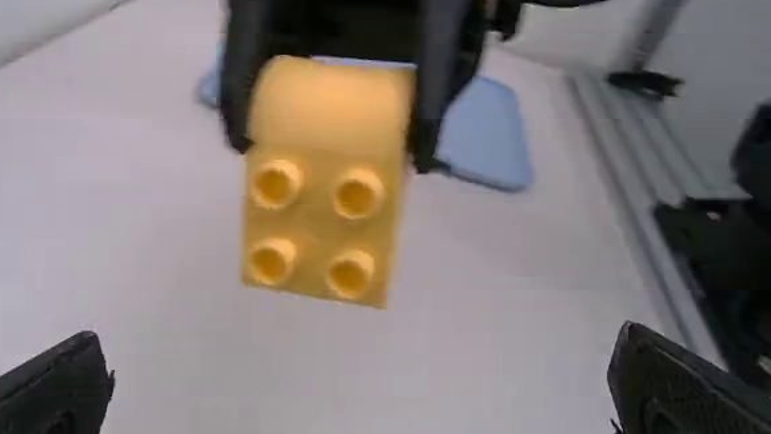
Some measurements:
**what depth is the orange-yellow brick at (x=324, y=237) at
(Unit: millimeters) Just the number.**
101

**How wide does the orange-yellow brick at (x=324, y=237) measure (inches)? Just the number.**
1.2

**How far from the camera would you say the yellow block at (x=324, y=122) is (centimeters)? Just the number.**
9.9

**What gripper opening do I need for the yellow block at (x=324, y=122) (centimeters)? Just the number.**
3.1

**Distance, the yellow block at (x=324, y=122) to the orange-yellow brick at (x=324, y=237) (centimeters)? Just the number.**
2.2

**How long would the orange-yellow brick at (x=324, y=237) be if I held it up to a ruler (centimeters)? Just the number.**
4.6

